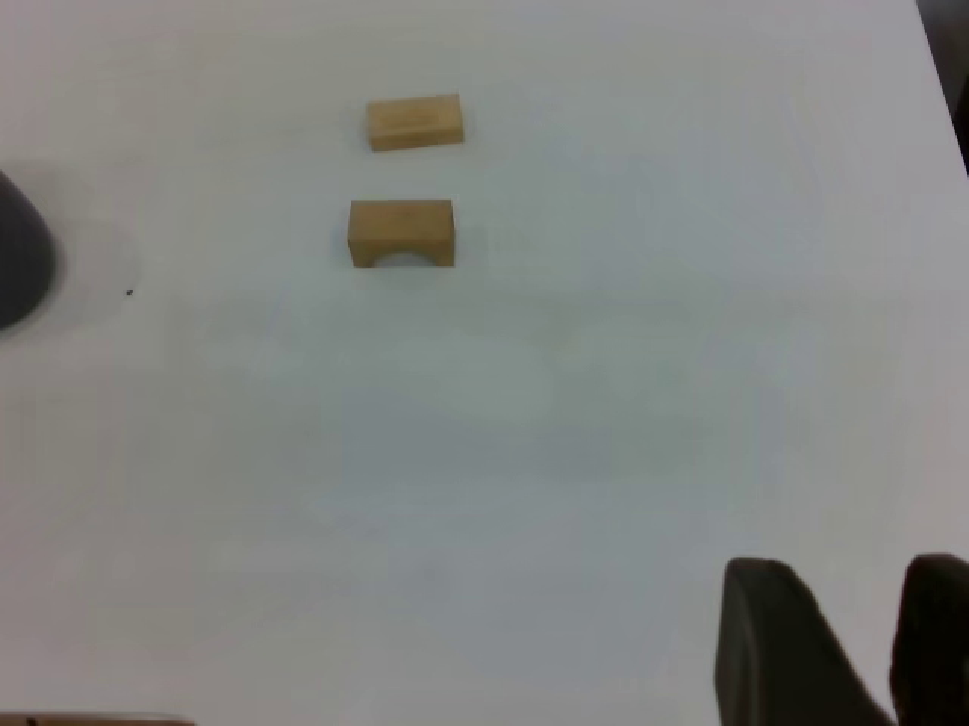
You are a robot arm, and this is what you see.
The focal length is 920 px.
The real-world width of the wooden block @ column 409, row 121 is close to 0.032 m.
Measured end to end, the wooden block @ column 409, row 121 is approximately 0.060 m.
